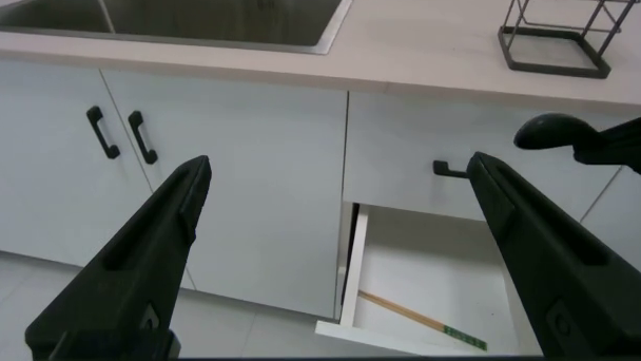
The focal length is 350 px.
nearer of the open white drawer at (353, 271) and the spot at pixel (238, 211) - the open white drawer at (353, 271)
depth difference (the spot at pixel (91, 200) farther than the spot at pixel (291, 168)) - 16.6 cm
nearer of the spot at pixel (180, 90) and the spot at pixel (635, 100) - the spot at pixel (635, 100)
camera-nearest of the spot at pixel (36, 230) and the spot at pixel (123, 280) - the spot at pixel (123, 280)
